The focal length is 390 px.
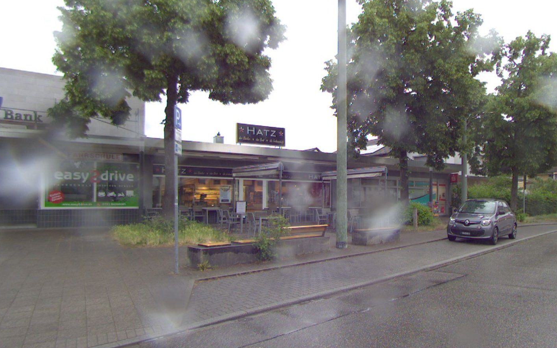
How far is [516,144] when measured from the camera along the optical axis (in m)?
22.7

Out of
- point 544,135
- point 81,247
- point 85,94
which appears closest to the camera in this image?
point 81,247

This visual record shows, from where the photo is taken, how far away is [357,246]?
10936 mm

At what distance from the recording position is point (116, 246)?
11.3m

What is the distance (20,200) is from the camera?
18552mm

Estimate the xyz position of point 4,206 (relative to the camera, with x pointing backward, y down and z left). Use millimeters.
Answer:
(-18252, 1409, 11947)

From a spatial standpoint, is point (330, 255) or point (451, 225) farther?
point (451, 225)

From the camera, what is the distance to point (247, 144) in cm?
2010

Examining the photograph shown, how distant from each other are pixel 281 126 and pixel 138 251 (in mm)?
12560

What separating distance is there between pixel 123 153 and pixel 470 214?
15378 millimetres

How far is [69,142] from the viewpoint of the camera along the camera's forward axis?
17.3 meters

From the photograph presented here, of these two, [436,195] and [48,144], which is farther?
[436,195]

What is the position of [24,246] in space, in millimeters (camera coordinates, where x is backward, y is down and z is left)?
(-11364, 1943, 6958)

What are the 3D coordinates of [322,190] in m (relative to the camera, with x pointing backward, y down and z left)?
(-24.74, 1.05, -2.90)

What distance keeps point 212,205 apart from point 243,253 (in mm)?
11886

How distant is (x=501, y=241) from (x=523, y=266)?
16.1 ft

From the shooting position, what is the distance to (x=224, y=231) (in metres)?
14.6

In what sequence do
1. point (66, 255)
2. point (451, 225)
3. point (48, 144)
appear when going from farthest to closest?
point (48, 144) → point (451, 225) → point (66, 255)

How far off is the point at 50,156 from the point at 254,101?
32.8 ft

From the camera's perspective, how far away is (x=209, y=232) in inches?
540

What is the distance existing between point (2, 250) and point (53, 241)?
1.67 meters

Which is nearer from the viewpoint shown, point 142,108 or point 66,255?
point 66,255

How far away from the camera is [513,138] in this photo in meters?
22.2
